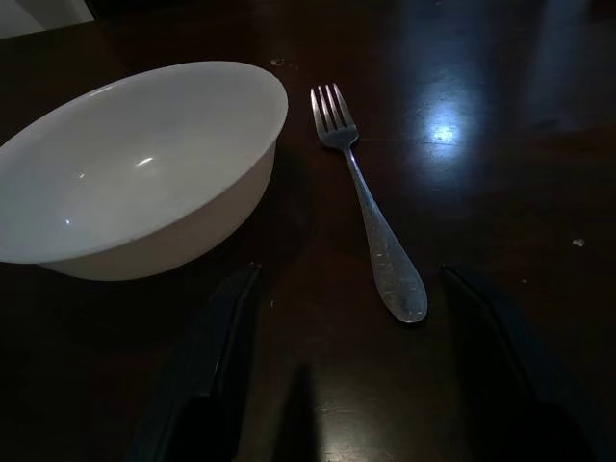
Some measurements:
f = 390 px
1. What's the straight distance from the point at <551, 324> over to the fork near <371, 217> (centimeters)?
Estimated: 8.2 centimeters.
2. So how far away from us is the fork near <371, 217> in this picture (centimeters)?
It's roughly 18.1 centimeters from the lens.
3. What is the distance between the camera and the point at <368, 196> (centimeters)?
Roughly 19.0 centimeters.
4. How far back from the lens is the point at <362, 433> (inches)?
I'd say 4.7 inches.
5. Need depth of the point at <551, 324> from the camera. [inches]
5.3 inches, roughly.
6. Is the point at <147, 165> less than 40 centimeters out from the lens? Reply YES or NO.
YES.
